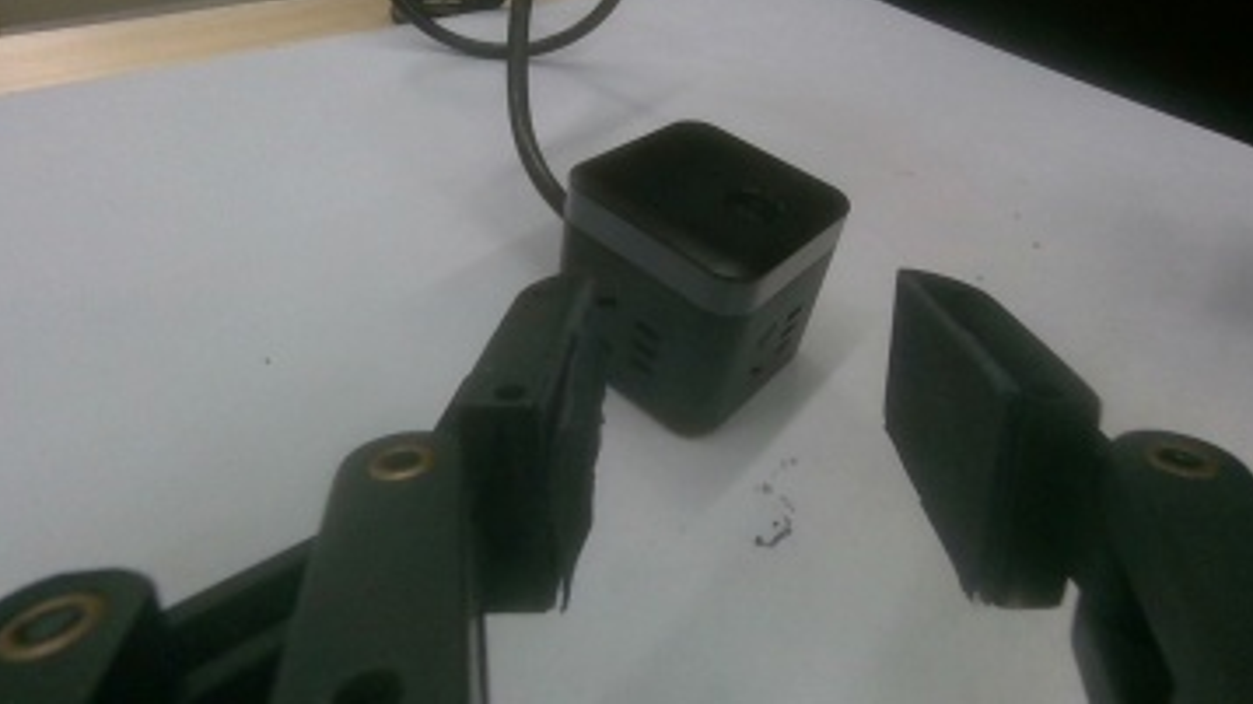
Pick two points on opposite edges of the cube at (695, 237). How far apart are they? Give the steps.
True size: about 7.9 cm
Opposite edges: (618, 391), (744, 141)
Size in the image = sqrt((744 - 618)^2 + (391 - 141)^2) = 280 px
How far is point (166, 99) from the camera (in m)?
0.29
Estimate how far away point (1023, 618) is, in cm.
18.2
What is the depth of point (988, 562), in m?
0.08
